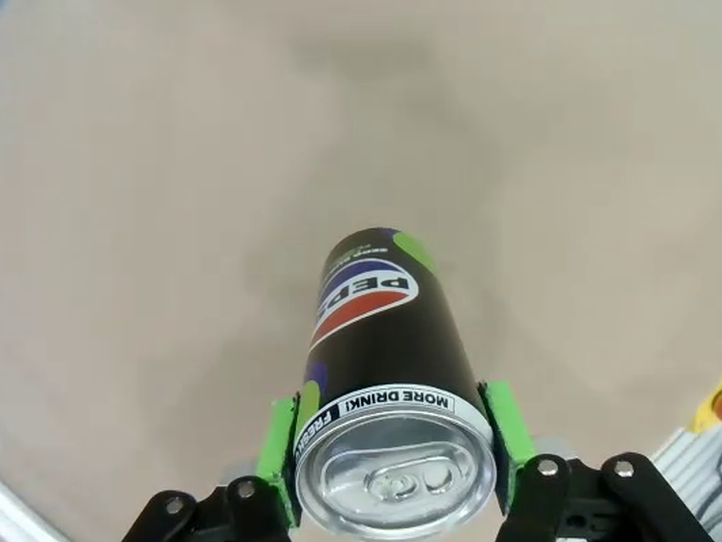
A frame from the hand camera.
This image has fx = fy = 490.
Input: Which is closer: pixel 167,504, pixel 592,158? Tell me briefly.
Output: The closer one is pixel 167,504.
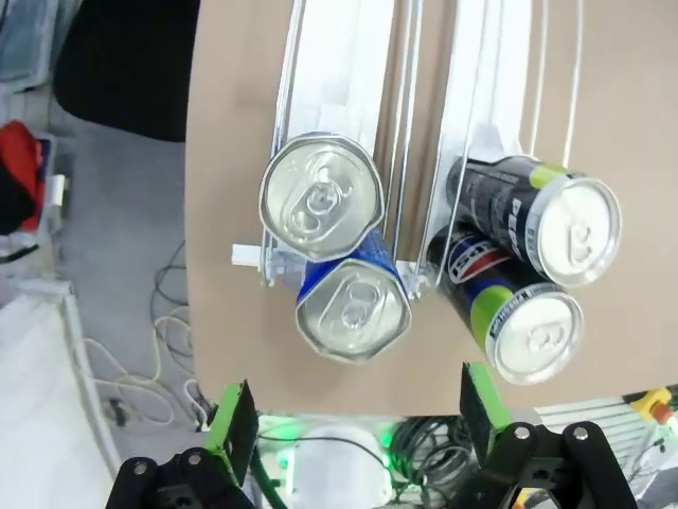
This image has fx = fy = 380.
Input: Which is closer: pixel 367,479, pixel 397,125? Tell me briefly.
Output: The closer one is pixel 397,125.
